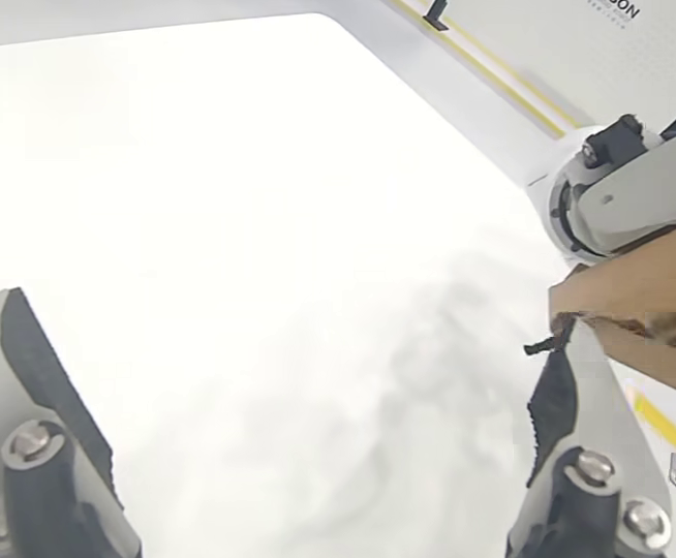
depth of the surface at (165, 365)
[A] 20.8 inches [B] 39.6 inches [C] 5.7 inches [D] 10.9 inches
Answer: [D] 10.9 inches
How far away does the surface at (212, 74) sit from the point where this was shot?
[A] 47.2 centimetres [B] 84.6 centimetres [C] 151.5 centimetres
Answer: [A] 47.2 centimetres
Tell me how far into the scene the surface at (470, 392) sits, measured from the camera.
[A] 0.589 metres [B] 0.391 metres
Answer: [B] 0.391 metres
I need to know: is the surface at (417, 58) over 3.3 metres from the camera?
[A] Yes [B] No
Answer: [B] No
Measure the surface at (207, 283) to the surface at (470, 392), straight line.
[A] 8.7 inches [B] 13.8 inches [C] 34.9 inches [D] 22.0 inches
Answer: [A] 8.7 inches
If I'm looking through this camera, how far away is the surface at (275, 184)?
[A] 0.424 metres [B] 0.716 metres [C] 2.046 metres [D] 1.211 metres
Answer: [A] 0.424 metres
